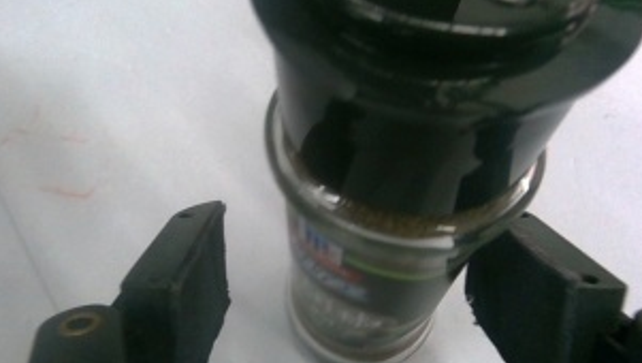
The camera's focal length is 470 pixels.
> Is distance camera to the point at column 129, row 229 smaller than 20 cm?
Yes
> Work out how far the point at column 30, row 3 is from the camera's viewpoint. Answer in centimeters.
It's about 21.3 cm away.
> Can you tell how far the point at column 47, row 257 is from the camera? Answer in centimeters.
The point at column 47, row 257 sits about 14.0 cm away.
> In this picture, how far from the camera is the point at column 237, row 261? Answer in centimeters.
Roughly 14.1 cm.
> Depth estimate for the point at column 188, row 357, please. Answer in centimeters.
Approximately 7.1 cm.
